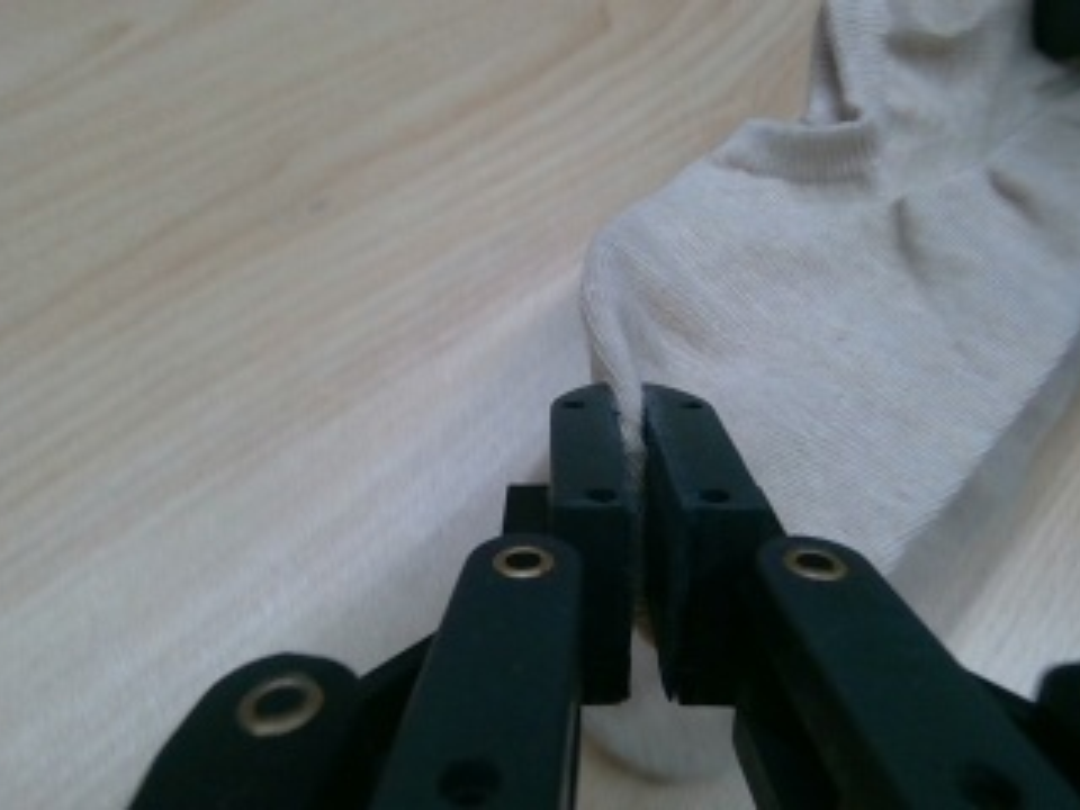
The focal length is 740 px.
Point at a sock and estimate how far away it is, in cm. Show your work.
Pixel: (845, 285)
Opposite edges: (686, 170), (1077, 337)
Size in the image = √((1077 − 686)² + (337 − 170)²) = 425 px
True size ≈ 9.3 cm
Distance = focal length × true size / size in the image = 740 × 9.3 / 425 = 16.2 cm
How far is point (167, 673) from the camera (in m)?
0.136
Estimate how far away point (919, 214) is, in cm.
17.0
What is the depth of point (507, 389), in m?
0.174
